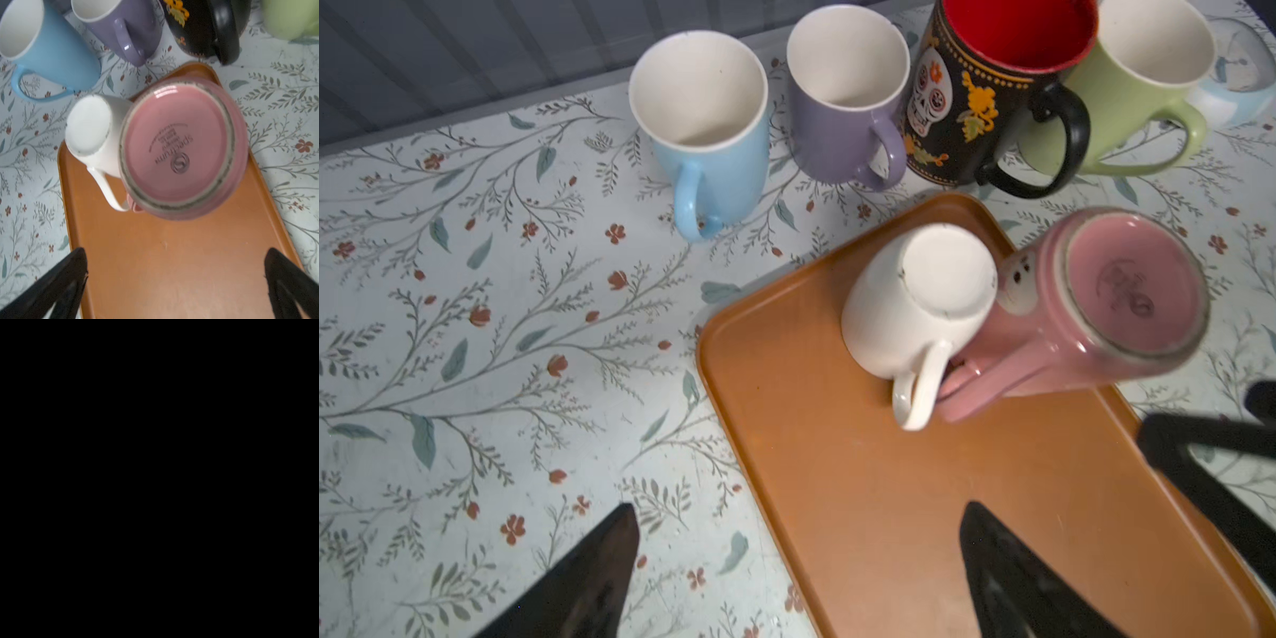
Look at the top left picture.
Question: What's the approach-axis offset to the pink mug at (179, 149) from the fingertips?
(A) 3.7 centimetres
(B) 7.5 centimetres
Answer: A

